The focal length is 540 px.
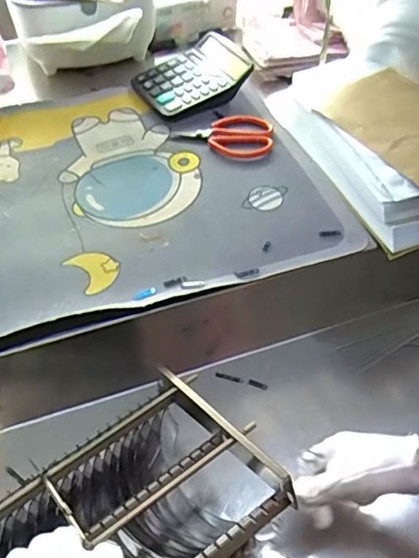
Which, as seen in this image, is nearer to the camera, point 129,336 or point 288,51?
point 129,336

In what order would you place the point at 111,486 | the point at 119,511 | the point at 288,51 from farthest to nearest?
the point at 288,51
the point at 111,486
the point at 119,511

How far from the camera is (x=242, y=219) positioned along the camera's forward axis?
637 millimetres

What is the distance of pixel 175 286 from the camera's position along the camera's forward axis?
0.566 m

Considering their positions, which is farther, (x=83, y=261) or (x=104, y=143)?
(x=104, y=143)

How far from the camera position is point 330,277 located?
0.732m

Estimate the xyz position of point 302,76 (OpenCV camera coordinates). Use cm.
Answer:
(12.5, -27.0, 77.1)

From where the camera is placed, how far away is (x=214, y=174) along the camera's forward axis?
680 mm

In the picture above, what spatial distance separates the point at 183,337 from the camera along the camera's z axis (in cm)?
67.2

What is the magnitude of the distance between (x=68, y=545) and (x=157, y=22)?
2.439 ft

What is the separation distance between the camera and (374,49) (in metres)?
0.755

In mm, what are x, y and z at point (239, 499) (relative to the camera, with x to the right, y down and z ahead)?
(34, 245, 581)

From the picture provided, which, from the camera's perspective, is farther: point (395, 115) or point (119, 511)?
point (395, 115)

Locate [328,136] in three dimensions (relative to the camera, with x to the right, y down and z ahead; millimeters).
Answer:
(144, -170, 682)

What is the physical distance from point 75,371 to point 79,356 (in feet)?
0.064

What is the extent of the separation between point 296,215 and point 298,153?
10.9cm

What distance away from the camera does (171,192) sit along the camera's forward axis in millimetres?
653

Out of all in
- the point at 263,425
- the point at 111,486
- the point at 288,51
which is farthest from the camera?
the point at 288,51

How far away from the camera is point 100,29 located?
0.713 metres

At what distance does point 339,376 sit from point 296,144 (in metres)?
0.300

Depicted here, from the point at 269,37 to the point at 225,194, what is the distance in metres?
0.347

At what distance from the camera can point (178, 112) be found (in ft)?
2.445

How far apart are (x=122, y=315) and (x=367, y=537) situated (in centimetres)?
37.2
